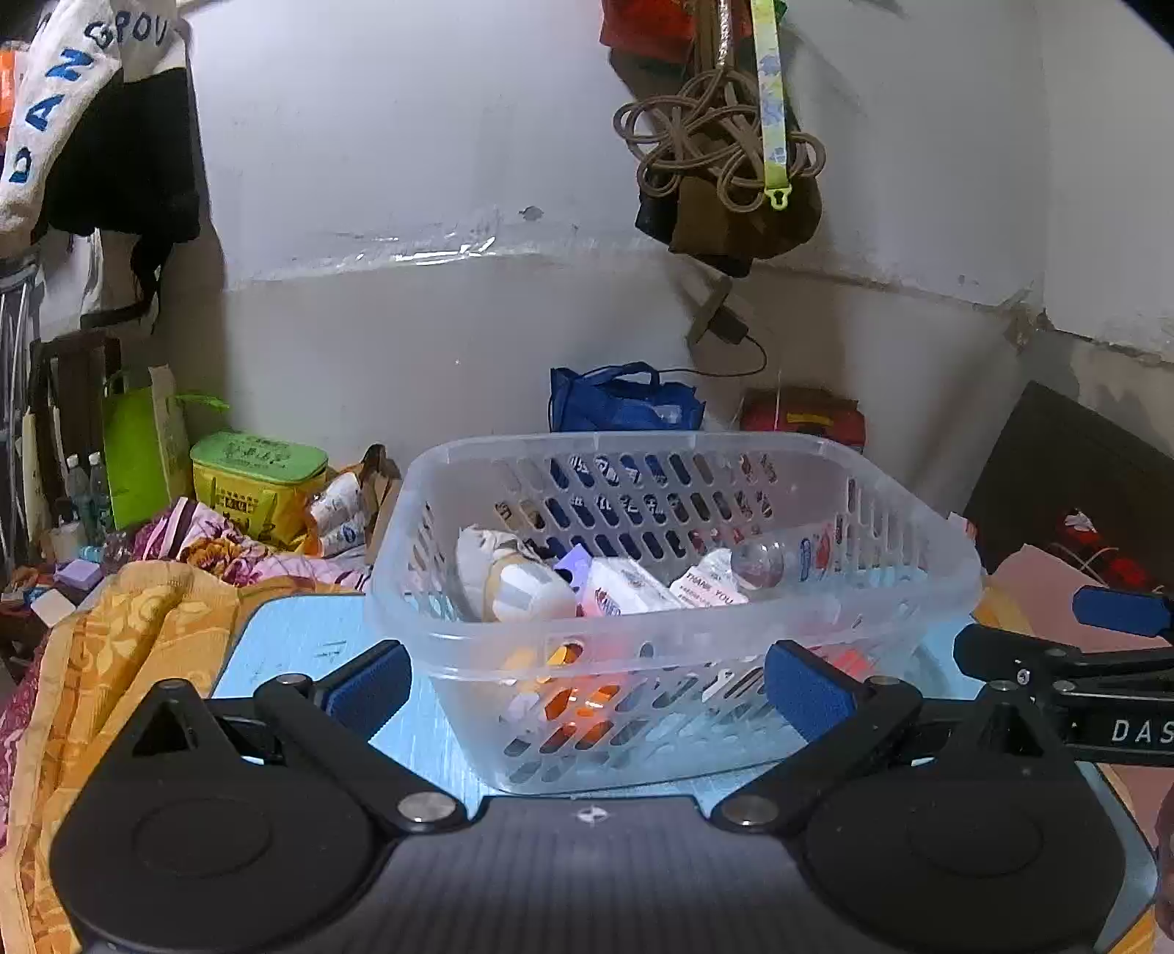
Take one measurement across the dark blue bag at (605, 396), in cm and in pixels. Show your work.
True size: about 25.7 cm
Opposite edges: (551, 397), (694, 396)
Size in pixels = sqrt((694 - 551)^2 + (397 - 396)^2) = 143 px
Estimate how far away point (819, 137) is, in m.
0.768
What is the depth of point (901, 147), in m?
0.765
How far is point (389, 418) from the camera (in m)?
0.987
